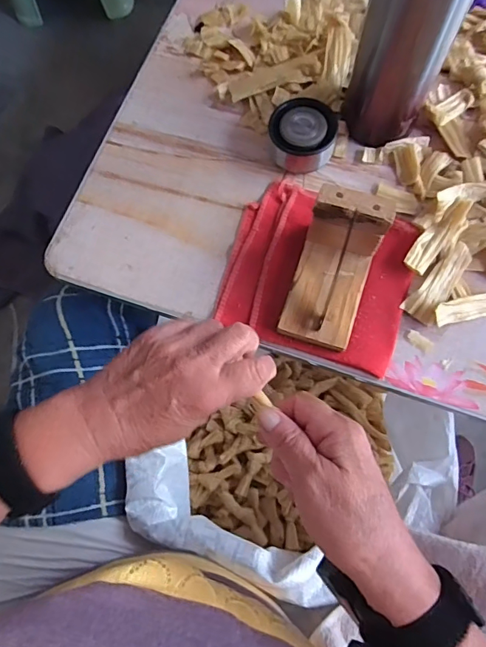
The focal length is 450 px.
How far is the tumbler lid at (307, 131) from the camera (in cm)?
43.4
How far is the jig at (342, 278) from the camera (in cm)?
37.0
